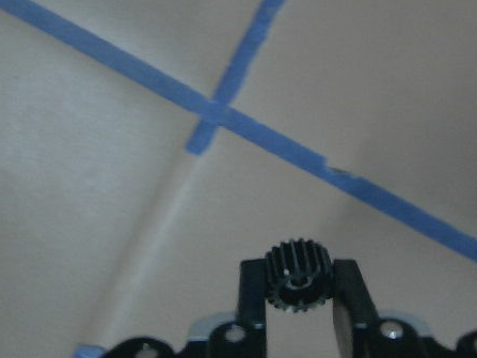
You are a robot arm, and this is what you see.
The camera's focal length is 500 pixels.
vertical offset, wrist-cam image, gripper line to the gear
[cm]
1.4 up
